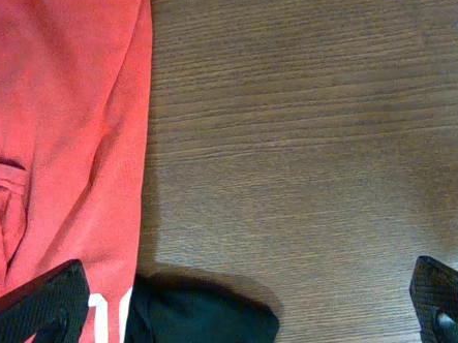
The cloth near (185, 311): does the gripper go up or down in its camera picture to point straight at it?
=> down
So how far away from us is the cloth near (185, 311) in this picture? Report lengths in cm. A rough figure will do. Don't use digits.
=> twenty-two centimetres
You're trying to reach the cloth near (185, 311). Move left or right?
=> left
